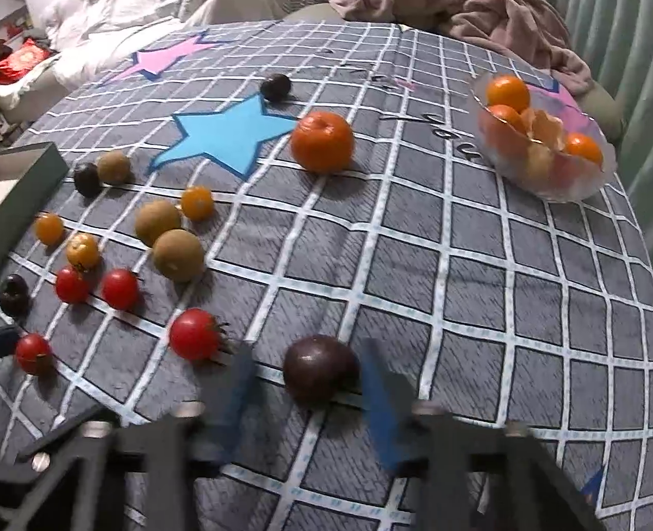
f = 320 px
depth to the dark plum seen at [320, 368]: 10.7cm
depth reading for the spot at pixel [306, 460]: 10.3cm
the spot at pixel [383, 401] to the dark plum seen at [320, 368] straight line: 2.9cm
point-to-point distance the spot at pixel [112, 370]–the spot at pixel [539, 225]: 25.6cm
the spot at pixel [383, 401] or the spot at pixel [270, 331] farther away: The spot at pixel [270, 331]
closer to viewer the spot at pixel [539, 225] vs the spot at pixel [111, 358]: The spot at pixel [111, 358]
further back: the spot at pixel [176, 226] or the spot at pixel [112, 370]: The spot at pixel [176, 226]
